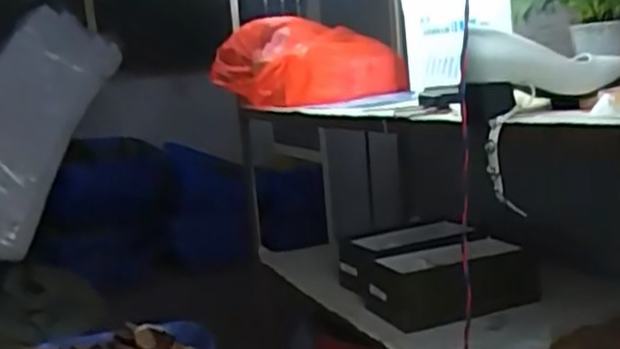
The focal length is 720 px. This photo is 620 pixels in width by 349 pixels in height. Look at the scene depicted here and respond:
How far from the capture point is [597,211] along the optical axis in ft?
3.990

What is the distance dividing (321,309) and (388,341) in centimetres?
29.5

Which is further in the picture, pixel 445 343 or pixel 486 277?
pixel 486 277

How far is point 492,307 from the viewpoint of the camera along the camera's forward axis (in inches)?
54.52

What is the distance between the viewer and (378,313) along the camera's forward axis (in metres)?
1.389

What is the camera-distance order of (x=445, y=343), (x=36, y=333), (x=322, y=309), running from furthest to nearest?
(x=36, y=333) > (x=322, y=309) > (x=445, y=343)

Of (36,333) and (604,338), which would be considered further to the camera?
(36,333)

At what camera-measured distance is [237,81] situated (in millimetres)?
1721

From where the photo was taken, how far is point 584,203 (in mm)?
1203

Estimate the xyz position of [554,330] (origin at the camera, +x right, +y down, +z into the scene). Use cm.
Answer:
(42.4, 27.1, 123.9)

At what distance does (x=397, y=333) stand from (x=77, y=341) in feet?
4.586

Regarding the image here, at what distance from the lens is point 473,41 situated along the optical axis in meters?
0.916

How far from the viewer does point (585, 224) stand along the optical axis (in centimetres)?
128.2

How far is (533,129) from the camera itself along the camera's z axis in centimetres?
86.9

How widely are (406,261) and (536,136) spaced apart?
0.587 m

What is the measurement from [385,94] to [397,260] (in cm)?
37.3

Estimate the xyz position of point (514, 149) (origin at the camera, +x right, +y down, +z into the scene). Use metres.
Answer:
(0.257, -0.031, 0.903)

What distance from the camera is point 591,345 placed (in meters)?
1.053

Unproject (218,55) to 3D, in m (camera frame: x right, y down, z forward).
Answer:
(-0.222, -0.289, 1.760)

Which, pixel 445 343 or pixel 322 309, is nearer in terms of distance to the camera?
pixel 445 343

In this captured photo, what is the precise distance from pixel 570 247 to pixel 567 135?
61.5 centimetres

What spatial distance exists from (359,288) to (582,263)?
0.447m

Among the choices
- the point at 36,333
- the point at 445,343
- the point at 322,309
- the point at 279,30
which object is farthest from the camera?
the point at 36,333
